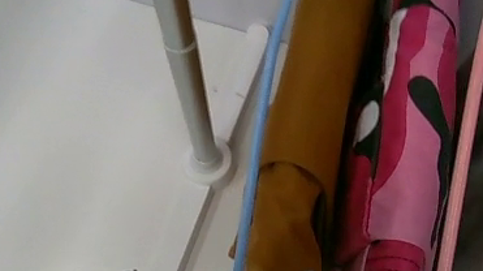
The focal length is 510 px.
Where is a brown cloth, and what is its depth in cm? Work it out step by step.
Position in the image: (333, 14)
Opposite edges: (275, 98), (346, 112)
Size in the image = sqrt((346 - 275)^2 + (112 - 98)^2) = 72 px
Real size ≈ 4.3 cm
Distance from the camera = focal length * real size / size in the image = 510 * 4.3 / 72 = 30.5 cm
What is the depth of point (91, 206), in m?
0.58
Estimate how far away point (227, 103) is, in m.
0.59
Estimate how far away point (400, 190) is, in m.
0.26
